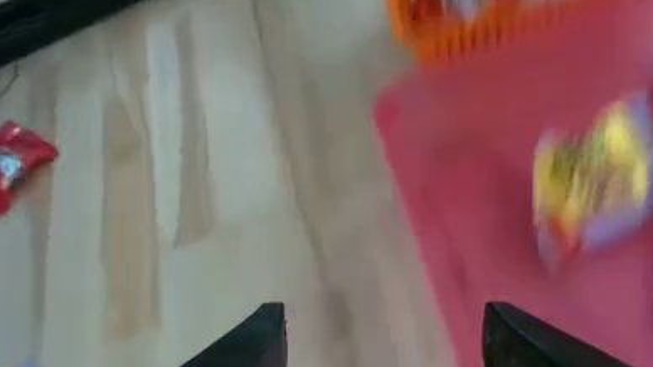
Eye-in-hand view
If you covered the half of the photo that doesn't show the red packet @ <4, 160>, which half would stay visible, right or left?

Left

If the image were mistakenly rotated a full 360 degrees, which side of centre would the orange basket @ <441, 34> land on, right or left?

Right

Would the NumPy slice img[:, img.shape[1] // 2:] include the part of the orange basket @ <441, 34>?

Yes

